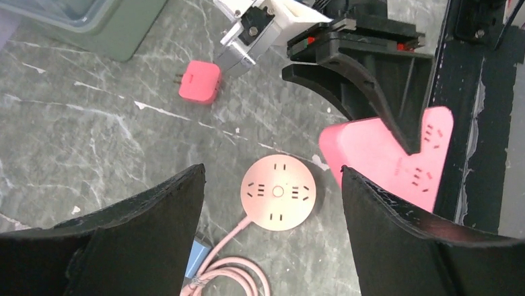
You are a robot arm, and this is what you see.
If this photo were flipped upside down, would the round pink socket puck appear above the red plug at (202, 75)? yes
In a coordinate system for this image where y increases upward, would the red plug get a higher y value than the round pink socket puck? yes
